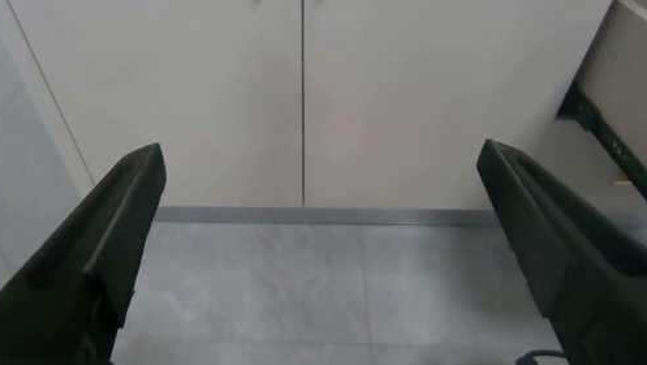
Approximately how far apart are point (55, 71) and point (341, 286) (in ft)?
2.128

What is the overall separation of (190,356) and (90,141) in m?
0.426

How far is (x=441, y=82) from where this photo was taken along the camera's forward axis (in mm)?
669

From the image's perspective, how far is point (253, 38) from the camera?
606mm

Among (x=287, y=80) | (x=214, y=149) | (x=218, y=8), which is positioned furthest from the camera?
(x=214, y=149)

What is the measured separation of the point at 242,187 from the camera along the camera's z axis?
819mm

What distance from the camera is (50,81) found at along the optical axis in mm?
633

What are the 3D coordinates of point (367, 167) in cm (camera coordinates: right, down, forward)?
(8.1, -2.8, 79.6)

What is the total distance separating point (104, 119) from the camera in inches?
27.06

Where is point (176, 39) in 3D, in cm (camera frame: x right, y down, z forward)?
(-21.4, -20.8, 59.8)

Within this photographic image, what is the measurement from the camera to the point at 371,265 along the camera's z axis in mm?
915

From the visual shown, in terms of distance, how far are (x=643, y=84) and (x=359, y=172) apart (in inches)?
16.97

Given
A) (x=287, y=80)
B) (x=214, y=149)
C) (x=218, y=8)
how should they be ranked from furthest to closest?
(x=214, y=149)
(x=287, y=80)
(x=218, y=8)

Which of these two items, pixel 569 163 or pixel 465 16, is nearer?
pixel 465 16

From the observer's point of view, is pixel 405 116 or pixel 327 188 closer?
pixel 405 116

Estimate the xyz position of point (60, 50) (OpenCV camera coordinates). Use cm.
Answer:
(-39.3, -19.8, 59.9)

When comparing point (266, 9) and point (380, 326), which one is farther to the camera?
point (380, 326)

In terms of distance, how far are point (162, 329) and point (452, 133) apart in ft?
2.119

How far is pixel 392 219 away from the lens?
38.29 inches

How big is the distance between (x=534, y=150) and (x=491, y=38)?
0.813ft

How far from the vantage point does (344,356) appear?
30.60 inches

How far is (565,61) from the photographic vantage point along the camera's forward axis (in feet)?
2.125

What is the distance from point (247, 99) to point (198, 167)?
0.182m
